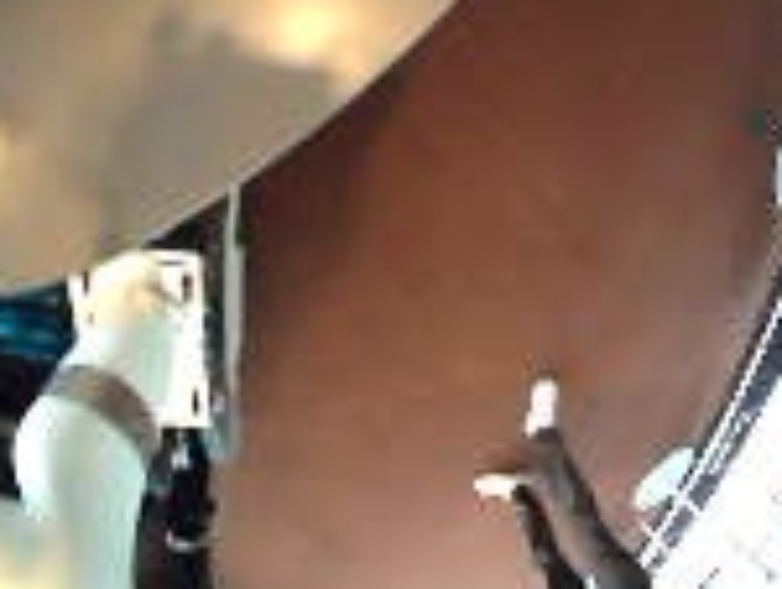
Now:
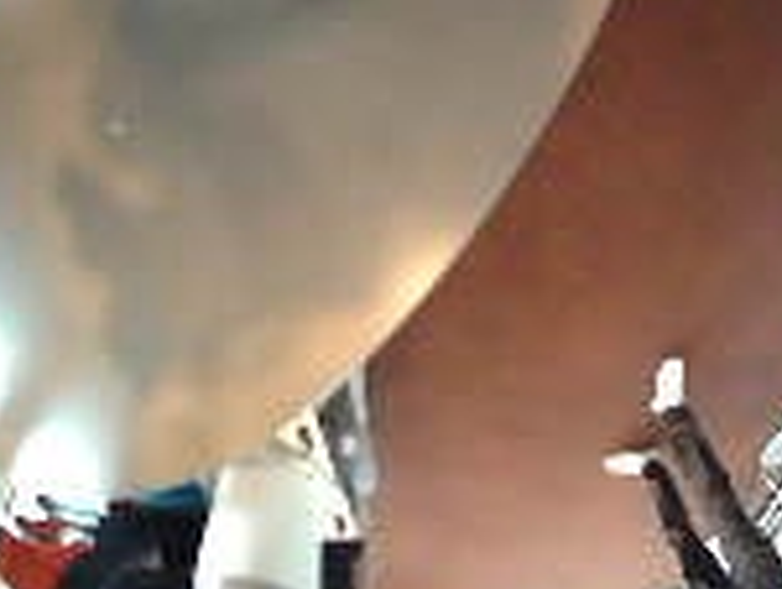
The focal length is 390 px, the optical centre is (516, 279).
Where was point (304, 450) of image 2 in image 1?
[180, 300]
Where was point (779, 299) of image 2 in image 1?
[654, 339]
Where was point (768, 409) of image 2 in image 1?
[641, 449]
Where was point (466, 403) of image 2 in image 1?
[340, 400]
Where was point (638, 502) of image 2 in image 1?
[510, 533]
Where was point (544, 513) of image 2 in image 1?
[414, 534]
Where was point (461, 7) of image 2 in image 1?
out of view
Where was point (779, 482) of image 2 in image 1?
[653, 524]
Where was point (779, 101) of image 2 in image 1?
[666, 157]
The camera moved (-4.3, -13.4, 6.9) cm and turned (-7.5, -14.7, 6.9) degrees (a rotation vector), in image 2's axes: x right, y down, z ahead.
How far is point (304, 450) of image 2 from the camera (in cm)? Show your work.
In image 1: (180, 300)
Lens distortion: too large to triangulate
Depth ≈ 28.4 cm
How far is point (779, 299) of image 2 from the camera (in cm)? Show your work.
In image 1: (654, 339)
Lens distortion: too large to triangulate
Depth ≈ 151.0 cm
